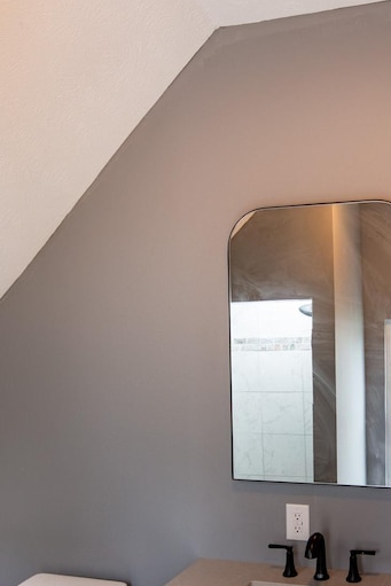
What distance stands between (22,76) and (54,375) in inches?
39.4

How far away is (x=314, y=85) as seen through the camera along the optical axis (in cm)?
223

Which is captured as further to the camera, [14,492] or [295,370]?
[14,492]

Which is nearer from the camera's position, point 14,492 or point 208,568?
point 208,568

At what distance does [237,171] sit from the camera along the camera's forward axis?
2310 mm

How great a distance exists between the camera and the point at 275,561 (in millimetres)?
2152

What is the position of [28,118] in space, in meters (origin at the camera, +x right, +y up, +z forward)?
(-0.46, 0.47, 2.09)

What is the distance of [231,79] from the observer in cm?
234

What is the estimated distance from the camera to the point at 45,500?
2494 mm

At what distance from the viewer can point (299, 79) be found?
2249mm

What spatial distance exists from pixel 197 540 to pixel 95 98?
1404 mm

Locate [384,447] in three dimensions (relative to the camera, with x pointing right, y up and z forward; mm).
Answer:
(548, -447, 2020)

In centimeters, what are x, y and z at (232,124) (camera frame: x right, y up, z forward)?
(12, 52, 233)

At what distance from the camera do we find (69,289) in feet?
8.22

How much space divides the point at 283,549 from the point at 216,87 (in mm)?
1455

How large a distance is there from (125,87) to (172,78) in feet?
0.64

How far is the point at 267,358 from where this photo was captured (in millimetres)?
2182

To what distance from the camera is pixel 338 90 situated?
7.21 feet

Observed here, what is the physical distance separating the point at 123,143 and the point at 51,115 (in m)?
0.36

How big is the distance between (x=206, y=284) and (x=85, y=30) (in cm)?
80
